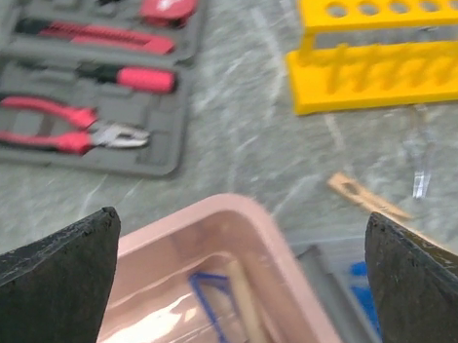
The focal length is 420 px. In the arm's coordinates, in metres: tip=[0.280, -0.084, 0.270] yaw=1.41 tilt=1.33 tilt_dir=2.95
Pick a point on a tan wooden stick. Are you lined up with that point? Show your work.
Tan wooden stick: pixel (247, 310)
Going straight down, the gripper lands at: (215, 307)
Offset right in the picture ≈ 0.022 m
Offset up in the picture ≈ -0.007 m
Picture right, in the arm's axes = (cos(yaw), sin(yaw)) = (cos(1.41), sin(1.41)) = (0.160, 0.987)
Picture up, in the arm's axes = (-sin(yaw), cos(yaw)) = (-0.987, 0.160)
Move = offset right · picture right + offset up · picture up = 0.022 · (0.160, 0.987) + (-0.007) · (-0.987, 0.160) = (0.010, 0.021) m
Goal = tip + move = (0.280, -0.084) + (0.010, 0.021) = (0.290, -0.063) m
Distance to move = √(0.010² + 0.021²) = 0.023 m
Lined up (within 0.02 m)? 0.023 ≥ 0.02, so no
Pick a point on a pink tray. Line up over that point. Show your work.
Pink tray: pixel (221, 230)
Going straight down, the gripper lands at: (215, 307)
Offset right in the picture ≈ -0.002 m
Offset up in the picture ≈ 0.038 m
Picture right, in the arm's axes = (cos(yaw), sin(yaw)) = (cos(1.41), sin(1.41)) = (0.160, 0.987)
Picture up, in the arm's axes = (-sin(yaw), cos(yaw)) = (-0.987, 0.160)
Move = offset right · picture right + offset up · picture up = -0.002 · (0.160, 0.987) + 0.038 · (-0.987, 0.160) = (-0.038, 0.004) m
Goal = tip + move = (0.280, -0.084) + (-0.038, 0.004) = (0.242, -0.080) m
Distance to move = √((-0.038)² + 0.004²) = 0.038 m
Lined up before the move (within 0.02 m)? 0.038 ≥ 0.02, so no
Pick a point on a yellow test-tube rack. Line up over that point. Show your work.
Yellow test-tube rack: pixel (370, 76)
Going straight down, the gripper lands at: (215, 307)
Offset right in the picture ≈ 0.156 m
Offset up in the picture ≈ 0.246 m
Picture right, in the arm's axes = (cos(yaw), sin(yaw)) = (cos(1.41), sin(1.41)) = (0.160, 0.987)
Picture up, in the arm's axes = (-sin(yaw), cos(yaw)) = (-0.987, 0.160)
Move = offset right · picture right + offset up · picture up = 0.156 · (0.160, 0.987) + 0.246 · (-0.987, 0.160) = (-0.218, 0.193) m
Goal = tip + move = (0.280, -0.084) + (-0.218, 0.193) = (0.062, 0.109) m
Distance to move = √((-0.218)² + 0.193²) = 0.291 m
Lined up before the move (within 0.02 m)? 0.291 ≥ 0.02, so no
